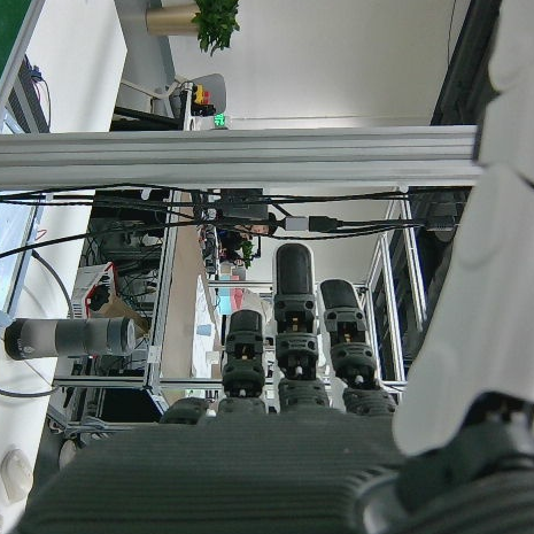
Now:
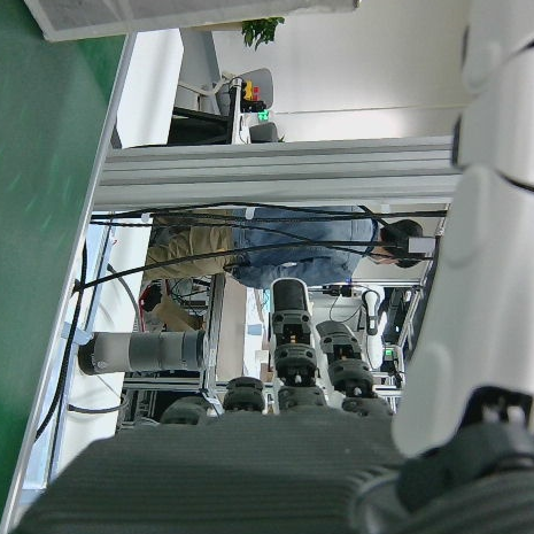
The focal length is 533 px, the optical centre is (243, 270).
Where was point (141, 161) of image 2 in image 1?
[47, 144]
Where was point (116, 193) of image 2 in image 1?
[22, 173]
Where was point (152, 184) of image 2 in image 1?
[55, 165]
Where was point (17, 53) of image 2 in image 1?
out of view
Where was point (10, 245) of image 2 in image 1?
out of view
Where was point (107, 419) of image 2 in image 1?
[37, 405]
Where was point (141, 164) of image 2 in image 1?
[46, 147]
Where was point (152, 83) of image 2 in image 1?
[91, 81]
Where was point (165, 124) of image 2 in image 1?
[107, 117]
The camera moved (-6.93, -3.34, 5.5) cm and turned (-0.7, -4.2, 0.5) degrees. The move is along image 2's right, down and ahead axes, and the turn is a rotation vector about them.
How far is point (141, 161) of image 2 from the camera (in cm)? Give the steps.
Same point in image 1: (47, 144)
Lens distortion: small
Without the rotation = (47, 144) rotated by (0.7, 4.2, -0.5) degrees = (89, 142)
Disparity in x = 89 - 141 = -52 px
Pixels from centre = 89 - 243 = -154 px
Depth = (focal length * move right - pixels from centre * move ahead) / disparity = (533 * (-6.93) - (-154) * 5.5) / (-52) = (-3693.69 - (-847)) / (-52) = -2846.69 / (-52) = 54.7 cm
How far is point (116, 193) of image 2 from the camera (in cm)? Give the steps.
Same point in image 1: (22, 173)
Lens distortion: small
Without the rotation = (22, 173) rotated by (0.7, 4.2, -0.5) degrees = (65, 171)
Disparity in x = 65 - 116 = -51 px
Pixels from centre = 65 - 243 = -178 px
Depth = (focal length * move right - pixels from centre * move ahead) / disparity = (533 * (-6.93) - (-178) * 5.5) / (-51) = (-3693.69 - (-979)) / (-51) = -2714.69 / (-51) = 53.2 cm
